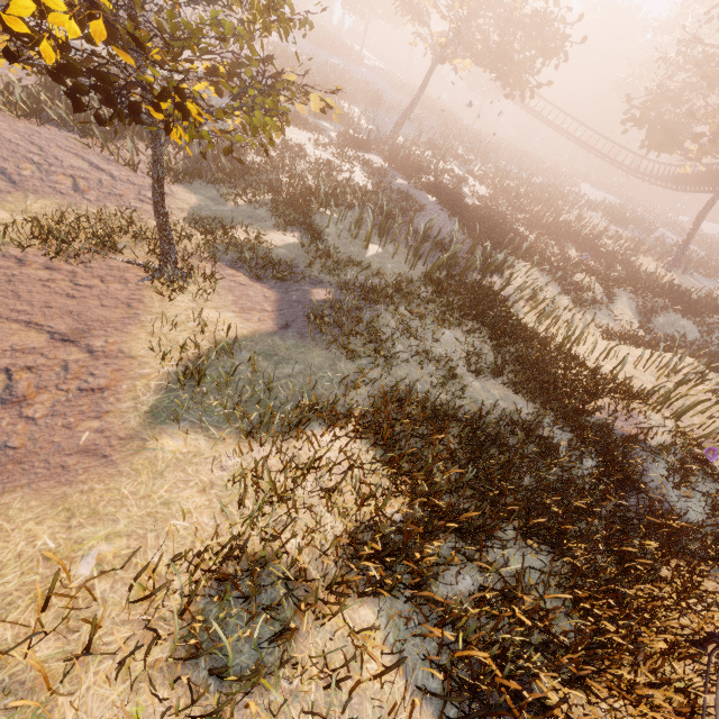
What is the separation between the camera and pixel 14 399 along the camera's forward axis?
166 inches

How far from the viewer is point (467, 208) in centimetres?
2050

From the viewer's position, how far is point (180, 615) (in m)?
2.91

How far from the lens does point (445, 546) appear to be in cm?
449

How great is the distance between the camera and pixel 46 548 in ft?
10.2

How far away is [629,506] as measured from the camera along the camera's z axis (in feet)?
22.9

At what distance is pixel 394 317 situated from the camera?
862 centimetres

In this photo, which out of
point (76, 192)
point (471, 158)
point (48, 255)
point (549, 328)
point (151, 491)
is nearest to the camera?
point (151, 491)

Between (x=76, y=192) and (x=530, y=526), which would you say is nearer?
(x=530, y=526)

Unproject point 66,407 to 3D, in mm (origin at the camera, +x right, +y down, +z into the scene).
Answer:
(-3507, 572, 4309)

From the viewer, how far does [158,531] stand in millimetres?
3434

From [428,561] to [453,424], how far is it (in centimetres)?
279

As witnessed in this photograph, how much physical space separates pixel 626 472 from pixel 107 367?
33.0 feet

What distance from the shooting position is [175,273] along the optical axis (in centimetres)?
744

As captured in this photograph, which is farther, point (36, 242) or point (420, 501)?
point (36, 242)

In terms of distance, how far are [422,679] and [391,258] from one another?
10545 mm

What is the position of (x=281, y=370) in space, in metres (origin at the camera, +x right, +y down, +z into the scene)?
(-1.29, 0.18, 5.94)

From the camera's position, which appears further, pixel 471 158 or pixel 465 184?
pixel 471 158

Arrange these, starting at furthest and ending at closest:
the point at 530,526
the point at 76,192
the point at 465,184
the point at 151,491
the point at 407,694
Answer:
the point at 465,184 > the point at 76,192 > the point at 530,526 > the point at 151,491 > the point at 407,694

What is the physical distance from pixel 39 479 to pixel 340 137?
22.6 meters

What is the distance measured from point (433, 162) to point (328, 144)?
1047 cm

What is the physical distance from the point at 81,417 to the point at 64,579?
6.39 ft

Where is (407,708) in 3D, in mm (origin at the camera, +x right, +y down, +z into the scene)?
(401, 2926, 3016)
